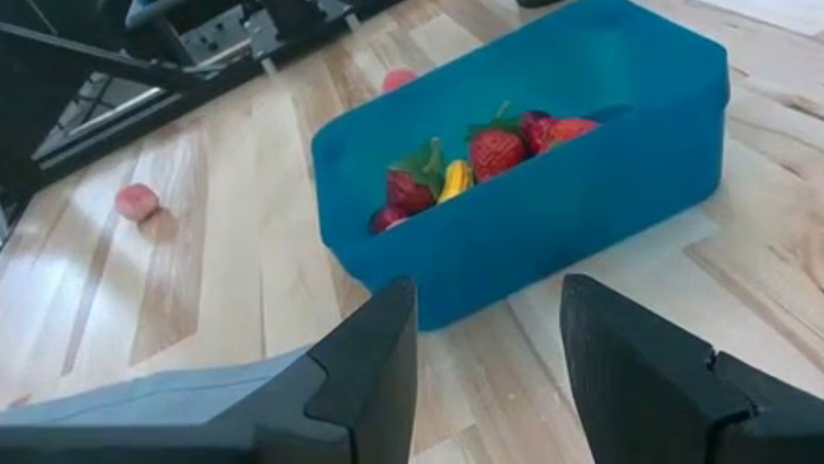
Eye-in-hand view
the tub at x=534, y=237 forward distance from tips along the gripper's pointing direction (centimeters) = 14.5
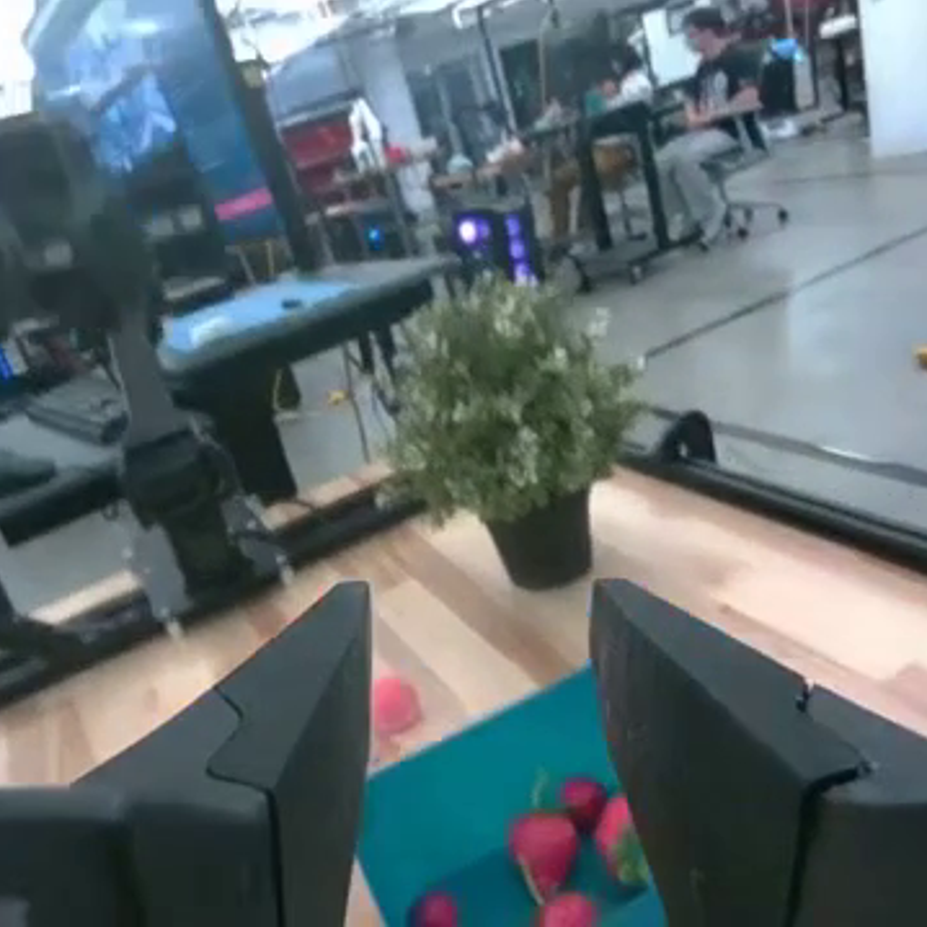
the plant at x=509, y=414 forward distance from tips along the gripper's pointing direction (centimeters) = 40.5
